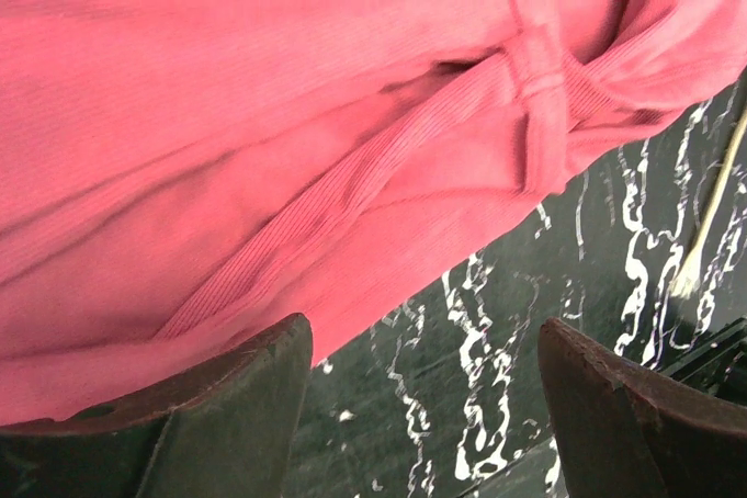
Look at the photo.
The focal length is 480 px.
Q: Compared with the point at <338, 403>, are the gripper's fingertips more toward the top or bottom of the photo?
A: top
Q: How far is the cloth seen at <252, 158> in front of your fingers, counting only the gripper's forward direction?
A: 42 millimeters
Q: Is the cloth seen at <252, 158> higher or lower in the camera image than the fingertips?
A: higher
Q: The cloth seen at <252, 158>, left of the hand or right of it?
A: left
